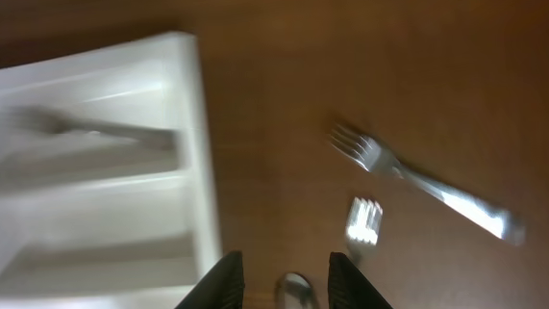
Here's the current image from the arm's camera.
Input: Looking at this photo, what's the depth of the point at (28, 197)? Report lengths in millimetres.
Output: ~341 millimetres
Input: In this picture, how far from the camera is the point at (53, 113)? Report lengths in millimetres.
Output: ~336 millimetres
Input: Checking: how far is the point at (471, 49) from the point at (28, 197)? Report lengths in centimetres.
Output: ~46.7 centimetres
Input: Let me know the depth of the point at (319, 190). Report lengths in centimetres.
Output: ~29.6 centimetres
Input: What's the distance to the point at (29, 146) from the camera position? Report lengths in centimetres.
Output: ~34.5 centimetres
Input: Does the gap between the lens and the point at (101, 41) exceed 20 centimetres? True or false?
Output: true
